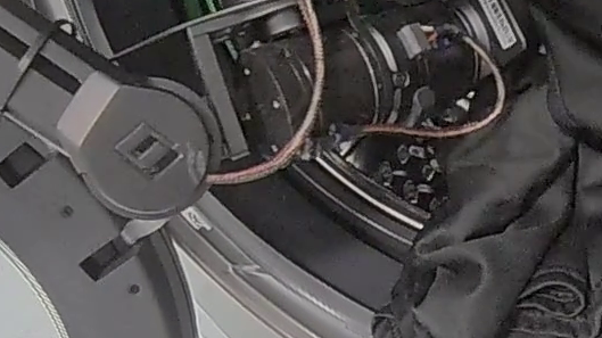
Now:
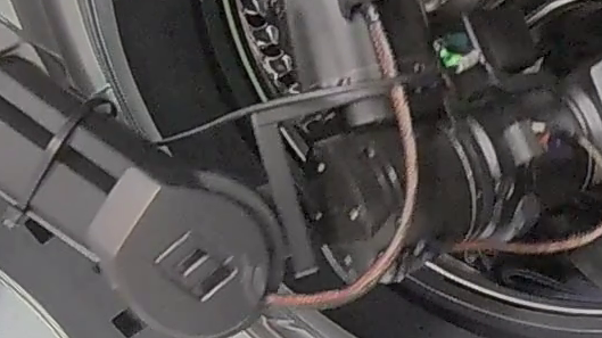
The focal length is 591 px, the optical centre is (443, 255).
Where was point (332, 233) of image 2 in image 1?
moved
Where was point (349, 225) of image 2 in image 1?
moved
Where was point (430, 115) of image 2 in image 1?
moved
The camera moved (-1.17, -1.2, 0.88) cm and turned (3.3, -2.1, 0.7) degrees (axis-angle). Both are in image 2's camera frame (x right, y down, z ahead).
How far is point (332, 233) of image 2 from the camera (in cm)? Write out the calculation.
Match in image 1: it moved, so can't triangulate
Depth ~ 21.7 cm
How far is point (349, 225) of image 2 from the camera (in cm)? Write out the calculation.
Match in image 1: it moved, so can't triangulate
Depth ~ 21.4 cm
